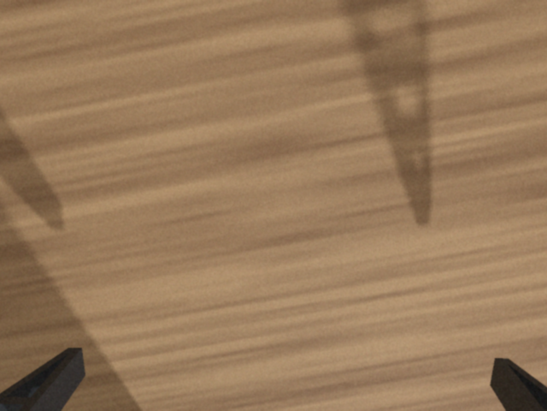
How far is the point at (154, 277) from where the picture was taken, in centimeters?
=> The depth is 13.0cm.
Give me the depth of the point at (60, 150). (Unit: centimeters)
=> About 12.0cm.
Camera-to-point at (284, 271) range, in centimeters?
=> I'd say 12.8cm.
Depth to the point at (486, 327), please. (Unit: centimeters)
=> It's 13.2cm away.
